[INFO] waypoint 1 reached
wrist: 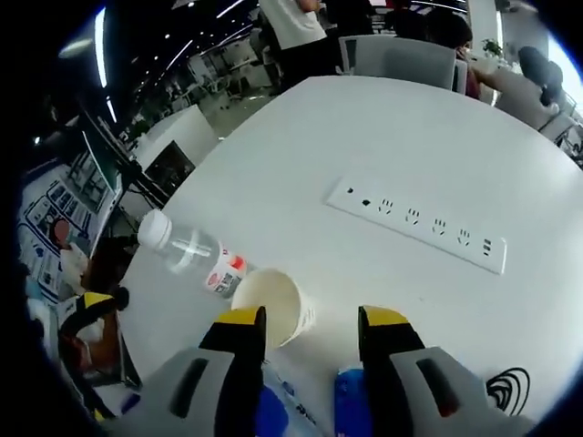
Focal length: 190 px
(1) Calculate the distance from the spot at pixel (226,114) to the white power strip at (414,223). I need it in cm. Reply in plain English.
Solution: It comes to 396.4 cm.
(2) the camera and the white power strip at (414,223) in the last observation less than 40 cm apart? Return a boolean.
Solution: true
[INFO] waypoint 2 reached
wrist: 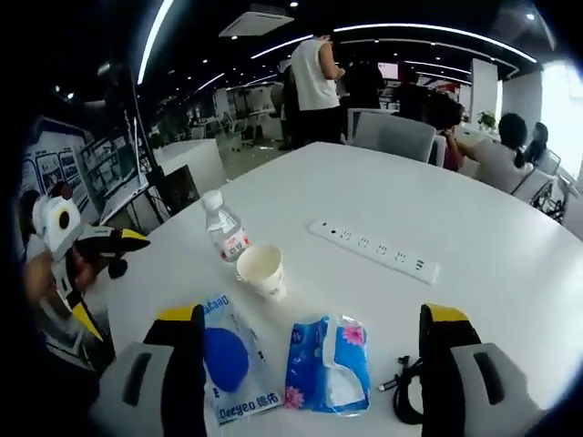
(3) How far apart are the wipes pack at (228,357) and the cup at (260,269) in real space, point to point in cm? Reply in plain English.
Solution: The distance is about 15.6 cm.
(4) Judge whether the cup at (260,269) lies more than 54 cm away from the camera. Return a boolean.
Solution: false
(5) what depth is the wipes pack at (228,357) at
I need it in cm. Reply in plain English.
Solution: 22.4 cm.
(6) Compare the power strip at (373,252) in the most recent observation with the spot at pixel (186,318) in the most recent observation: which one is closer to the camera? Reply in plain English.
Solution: The spot at pixel (186,318) in the most recent observation is nearer the lens.
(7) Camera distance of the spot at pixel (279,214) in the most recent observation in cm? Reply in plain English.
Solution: I'd say 51.6 cm.
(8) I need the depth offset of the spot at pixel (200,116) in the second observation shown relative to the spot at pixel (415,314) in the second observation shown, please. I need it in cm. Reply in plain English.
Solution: That's about 401.0 cm.
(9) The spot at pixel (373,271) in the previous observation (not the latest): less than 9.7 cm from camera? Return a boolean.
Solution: false
